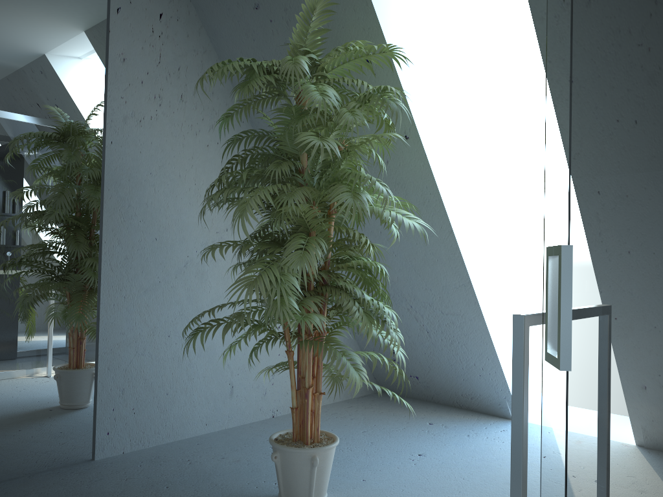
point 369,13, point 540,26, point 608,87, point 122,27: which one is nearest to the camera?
point 608,87

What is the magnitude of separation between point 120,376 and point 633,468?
102 inches

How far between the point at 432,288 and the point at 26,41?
2.42m

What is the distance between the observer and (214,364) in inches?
129

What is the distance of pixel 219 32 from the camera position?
125 inches

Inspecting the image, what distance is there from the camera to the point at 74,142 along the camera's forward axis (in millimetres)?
2700

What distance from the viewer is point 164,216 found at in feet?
9.95

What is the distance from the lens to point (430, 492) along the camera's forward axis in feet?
8.09

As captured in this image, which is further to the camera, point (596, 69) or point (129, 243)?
point (129, 243)

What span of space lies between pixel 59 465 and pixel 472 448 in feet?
6.74

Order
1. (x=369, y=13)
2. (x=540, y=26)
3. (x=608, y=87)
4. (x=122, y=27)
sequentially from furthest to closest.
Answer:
1. (x=122, y=27)
2. (x=369, y=13)
3. (x=540, y=26)
4. (x=608, y=87)

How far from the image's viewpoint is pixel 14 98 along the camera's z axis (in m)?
2.51

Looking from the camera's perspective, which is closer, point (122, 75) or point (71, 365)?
point (71, 365)

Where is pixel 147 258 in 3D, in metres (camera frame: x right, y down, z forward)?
(-0.95, 0.05, 2.96)

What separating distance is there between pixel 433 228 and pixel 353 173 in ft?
3.85

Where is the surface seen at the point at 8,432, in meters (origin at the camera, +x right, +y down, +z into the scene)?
(-1.40, 0.80, 2.49)

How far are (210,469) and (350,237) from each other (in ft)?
4.15

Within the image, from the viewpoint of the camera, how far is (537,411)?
12.4 feet

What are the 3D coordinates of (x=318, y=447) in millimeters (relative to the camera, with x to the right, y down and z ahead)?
(-49, 768, 2214)

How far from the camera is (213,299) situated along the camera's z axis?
128 inches

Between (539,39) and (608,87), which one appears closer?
(608,87)

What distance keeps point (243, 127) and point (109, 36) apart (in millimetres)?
885

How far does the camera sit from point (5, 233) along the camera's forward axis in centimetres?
248
